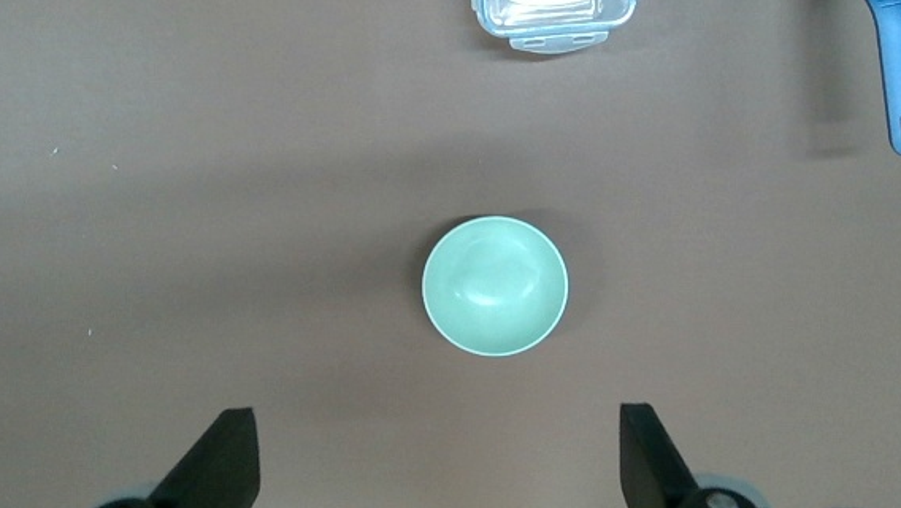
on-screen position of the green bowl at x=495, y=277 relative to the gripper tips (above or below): above
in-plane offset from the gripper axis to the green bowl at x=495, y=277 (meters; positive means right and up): [0.030, -0.073]
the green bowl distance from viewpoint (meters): 0.602
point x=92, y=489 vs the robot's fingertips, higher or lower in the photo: lower
